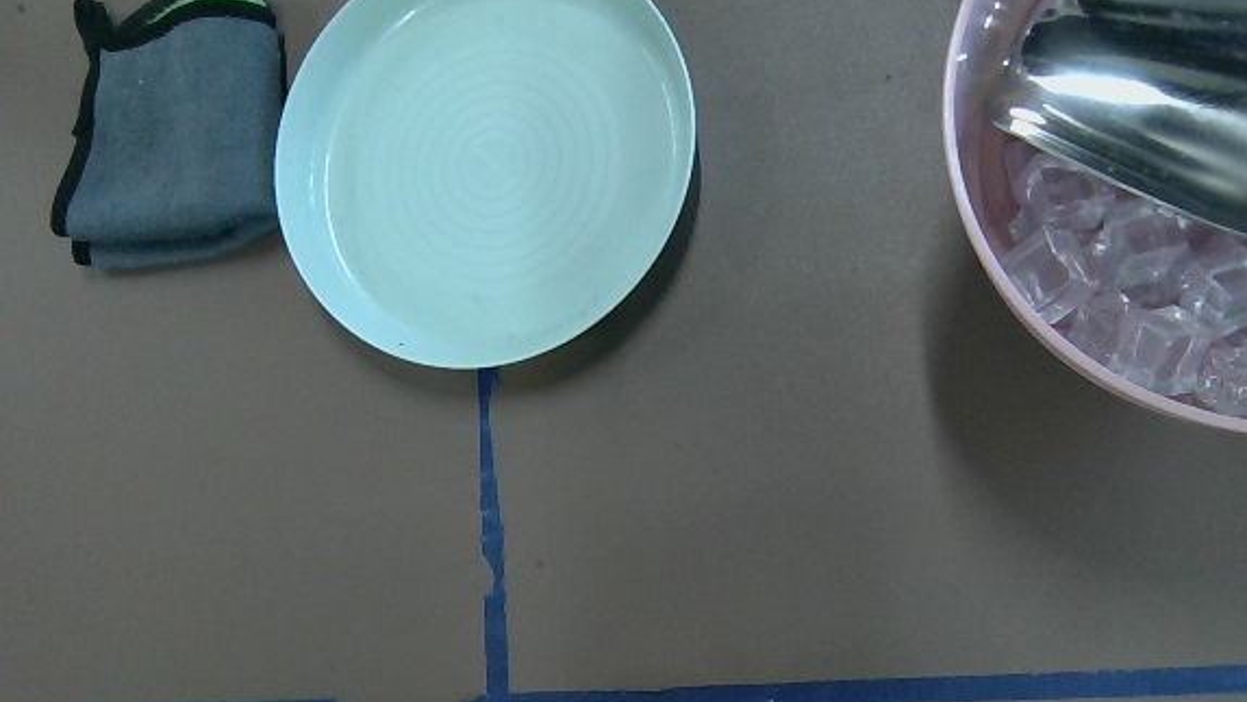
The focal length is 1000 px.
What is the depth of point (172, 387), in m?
0.460
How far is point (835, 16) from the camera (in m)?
0.414
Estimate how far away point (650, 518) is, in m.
0.410
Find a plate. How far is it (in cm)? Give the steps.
Pixel: (485, 151)
Edges: (276, 163), (691, 163)
Span in pixels = 691 - 276 = 415 px
Actual span ≈ 18.4 cm
Distance = focal length × actual span / span in pixels = 1000 × 18.4 / 415 = 44.3 cm
